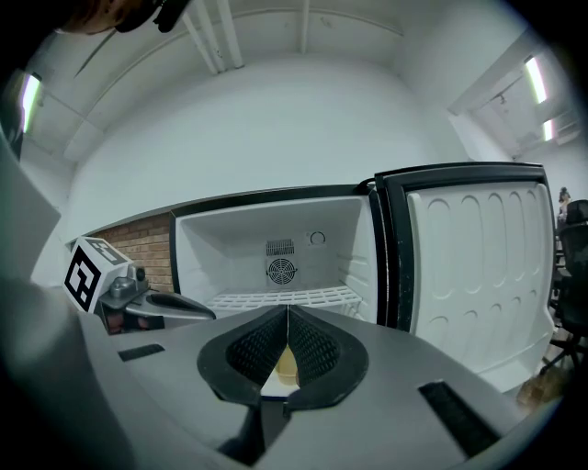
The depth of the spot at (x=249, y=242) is 44.5cm.
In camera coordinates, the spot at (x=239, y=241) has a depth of 44.5cm.
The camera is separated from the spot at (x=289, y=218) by 30.6cm.
